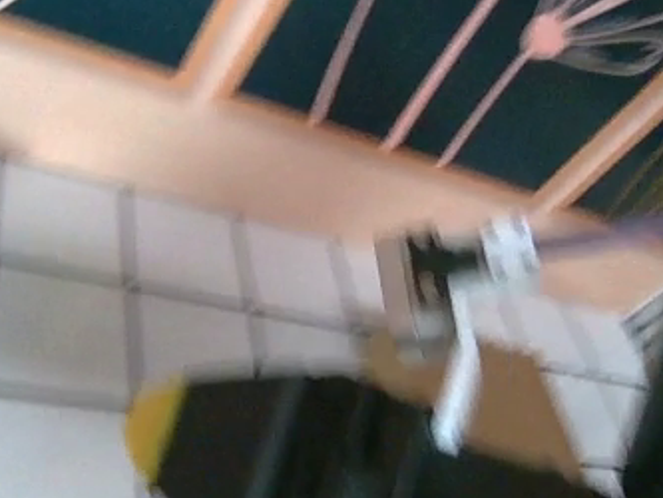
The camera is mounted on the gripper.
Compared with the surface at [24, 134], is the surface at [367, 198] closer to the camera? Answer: No.
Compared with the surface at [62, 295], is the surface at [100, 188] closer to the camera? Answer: No.
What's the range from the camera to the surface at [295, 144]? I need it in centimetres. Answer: The depth is 62.0 cm.
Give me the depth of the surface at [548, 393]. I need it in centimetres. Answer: 65.5 cm or so.
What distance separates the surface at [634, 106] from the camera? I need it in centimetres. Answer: It's about 67.2 cm away.
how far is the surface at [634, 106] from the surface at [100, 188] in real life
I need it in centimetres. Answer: approx 43.6 cm
